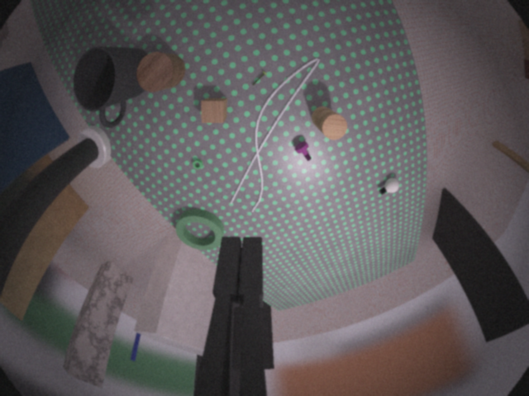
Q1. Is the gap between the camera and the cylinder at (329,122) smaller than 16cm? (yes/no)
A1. no

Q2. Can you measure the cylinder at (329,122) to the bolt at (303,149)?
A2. 7cm or so.

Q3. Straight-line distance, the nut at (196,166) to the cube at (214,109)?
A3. Estimated: 12cm.

